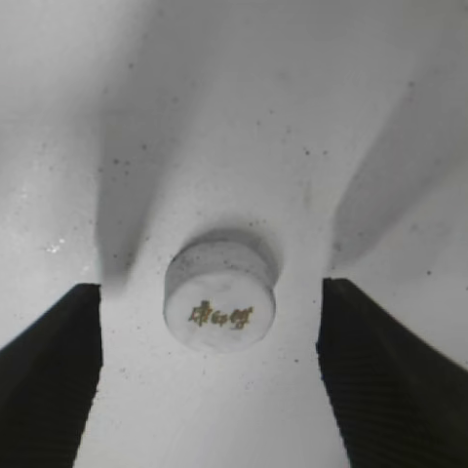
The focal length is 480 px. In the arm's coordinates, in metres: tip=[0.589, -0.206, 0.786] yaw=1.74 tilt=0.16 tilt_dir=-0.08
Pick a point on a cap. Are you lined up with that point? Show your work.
Cap: pixel (219, 297)
Going straight down, the gripper lands at: (213, 316)
Error right in the picture ~ 0.002 m
Error up in the picture ~ 0.007 m
Picture right, in the arm's axes = (cos(yaw), sin(yaw)) = (cos(1.74), sin(1.74)) = (-0.168, 0.986)
Picture up, in the arm's axes = (-sin(yaw), cos(yaw)) = (-0.986, -0.168)
Move = error right * picture right + error up * picture up = 0.002 * (-0.168, 0.986) + 0.007 * (-0.986, -0.168) = (-0.007, 0.001) m
Goal = tip + move = (0.589, -0.206) + (-0.007, 0.001) = (0.582, -0.205) m
Length of the move = sqrt((-0.007)**2 + 0.001**2) = 0.007 m
Lined up (within 0.02 m)? 0.007 < 0.02, so yes
